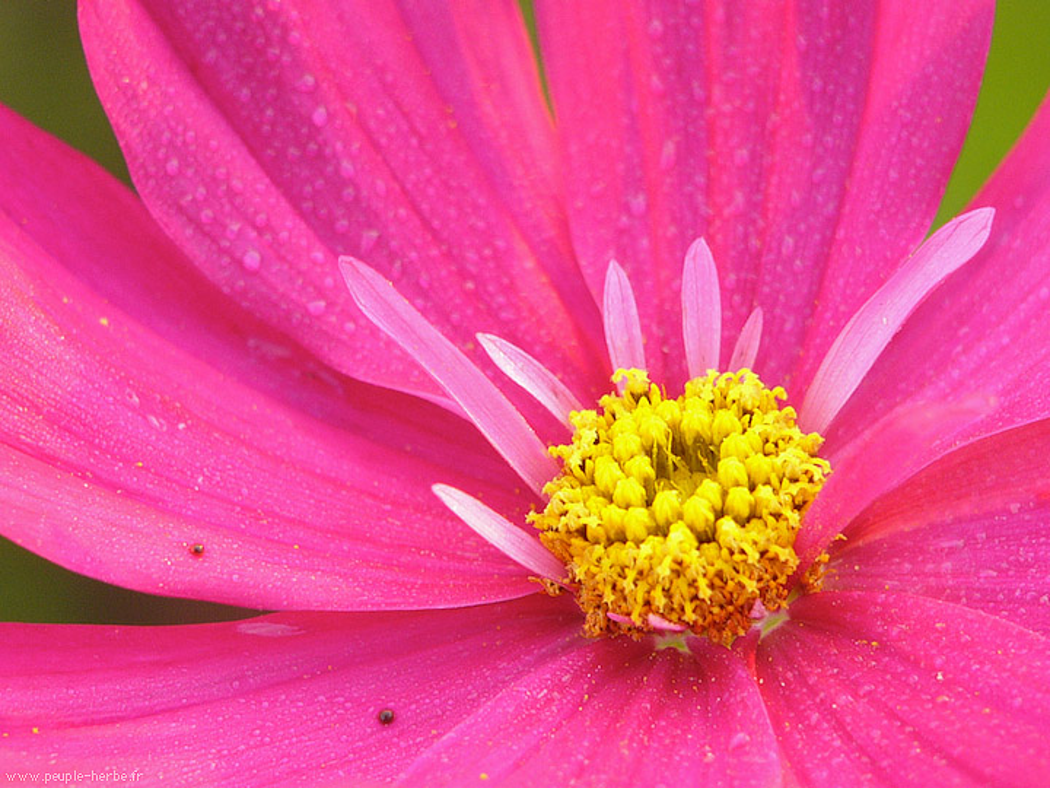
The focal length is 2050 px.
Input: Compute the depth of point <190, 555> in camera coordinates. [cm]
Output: It's 9.1 cm away.
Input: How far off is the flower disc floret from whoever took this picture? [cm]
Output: Estimated at 9.4 cm.
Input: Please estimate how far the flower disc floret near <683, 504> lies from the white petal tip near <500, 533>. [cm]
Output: I get 0.9 cm.
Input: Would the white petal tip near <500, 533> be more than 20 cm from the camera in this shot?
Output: nope
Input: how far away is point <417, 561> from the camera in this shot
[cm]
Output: 9.5 cm from the camera.
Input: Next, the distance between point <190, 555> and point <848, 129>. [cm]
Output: They're about 3.8 cm apart.
